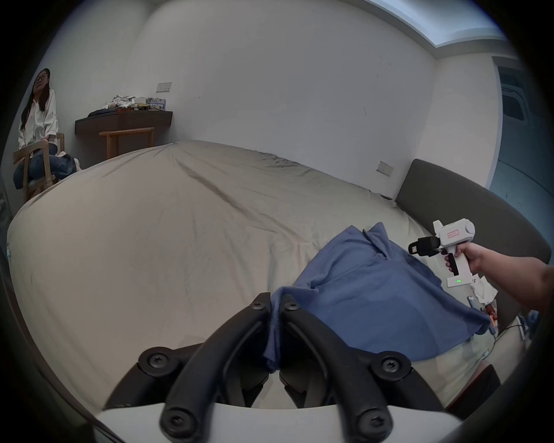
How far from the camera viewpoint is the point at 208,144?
110.0cm

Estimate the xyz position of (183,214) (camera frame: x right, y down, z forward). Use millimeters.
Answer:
(-204, -18, 319)

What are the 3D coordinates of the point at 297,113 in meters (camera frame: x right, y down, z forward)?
(0.157, -0.854, 1.101)

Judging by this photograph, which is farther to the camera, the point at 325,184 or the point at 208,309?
the point at 325,184

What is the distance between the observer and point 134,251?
19.7 cm

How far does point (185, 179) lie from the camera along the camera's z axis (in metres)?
0.472

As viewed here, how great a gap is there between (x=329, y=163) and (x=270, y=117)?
617 mm

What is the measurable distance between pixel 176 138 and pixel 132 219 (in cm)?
137.6

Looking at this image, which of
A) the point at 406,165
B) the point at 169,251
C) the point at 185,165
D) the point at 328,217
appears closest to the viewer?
the point at 169,251

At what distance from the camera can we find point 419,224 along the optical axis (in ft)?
3.147

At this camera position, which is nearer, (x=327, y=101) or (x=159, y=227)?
(x=159, y=227)

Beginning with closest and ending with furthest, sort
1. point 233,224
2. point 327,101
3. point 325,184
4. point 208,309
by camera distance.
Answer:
point 208,309 → point 233,224 → point 325,184 → point 327,101

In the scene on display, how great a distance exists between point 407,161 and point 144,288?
1.893m

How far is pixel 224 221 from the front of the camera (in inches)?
13.39

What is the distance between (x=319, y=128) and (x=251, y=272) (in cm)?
128.7

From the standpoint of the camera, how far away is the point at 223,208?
38.3cm

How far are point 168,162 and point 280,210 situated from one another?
531 millimetres

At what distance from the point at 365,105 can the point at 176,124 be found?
5.437 feet

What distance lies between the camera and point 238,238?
0.306 metres

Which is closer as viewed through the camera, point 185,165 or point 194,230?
point 194,230

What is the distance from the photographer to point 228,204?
409mm

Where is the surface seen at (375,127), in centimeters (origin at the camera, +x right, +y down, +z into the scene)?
(84.1, -81.5, 109.1)

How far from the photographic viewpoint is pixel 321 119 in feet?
3.647
